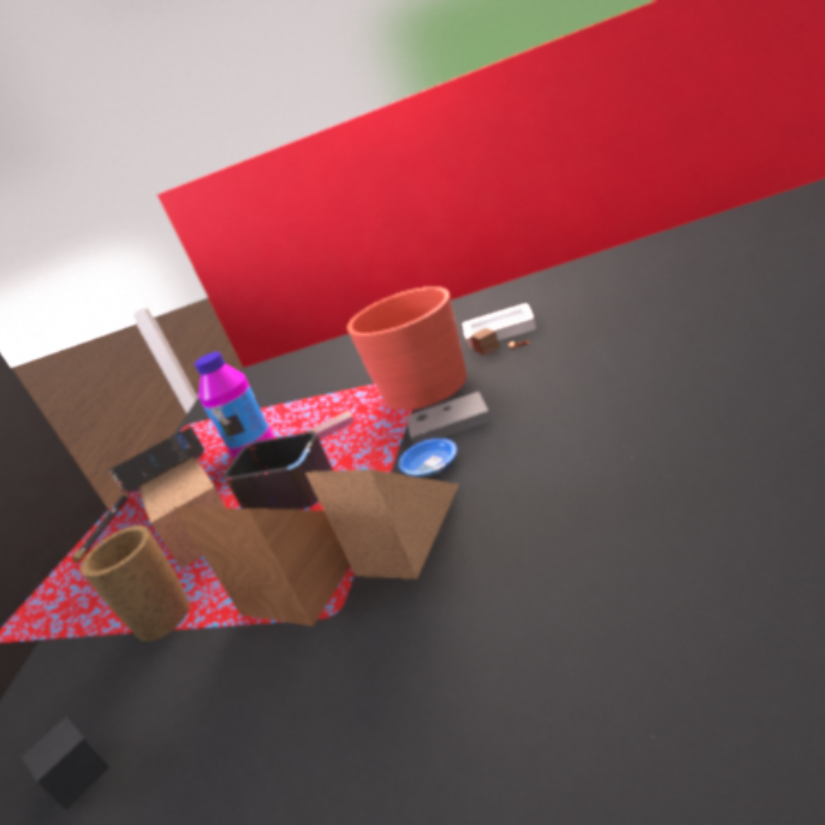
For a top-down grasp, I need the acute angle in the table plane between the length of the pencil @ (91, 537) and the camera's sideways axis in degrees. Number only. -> 85
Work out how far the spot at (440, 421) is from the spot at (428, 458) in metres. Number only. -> 0.05
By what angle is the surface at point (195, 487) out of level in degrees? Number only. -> 2
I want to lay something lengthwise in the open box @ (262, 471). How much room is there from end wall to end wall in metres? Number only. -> 0.08
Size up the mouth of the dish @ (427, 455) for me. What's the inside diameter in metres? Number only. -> 0.05
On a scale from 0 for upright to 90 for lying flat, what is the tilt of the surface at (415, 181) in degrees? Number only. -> 0
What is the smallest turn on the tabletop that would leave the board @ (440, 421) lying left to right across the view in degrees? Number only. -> 6
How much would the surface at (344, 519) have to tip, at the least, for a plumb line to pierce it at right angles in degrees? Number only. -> 90
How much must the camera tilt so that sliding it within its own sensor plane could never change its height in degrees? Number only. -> 63
